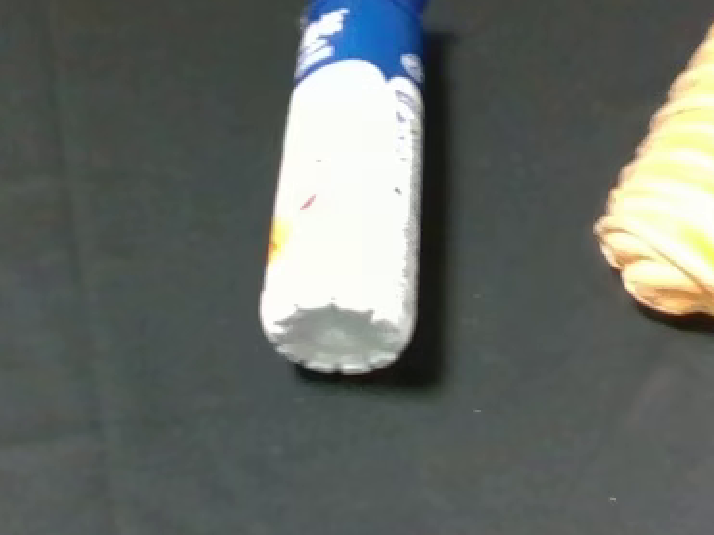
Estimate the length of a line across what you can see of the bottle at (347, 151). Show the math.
Actual size ≈ 4.9 cm
Edge pixels: (284, 149), (422, 155)
Apparent size = √((422 − 284)² + (155 − 149)²) = 138 px
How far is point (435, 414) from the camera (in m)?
0.40
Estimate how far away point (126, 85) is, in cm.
48.2
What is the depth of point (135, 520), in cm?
37.9
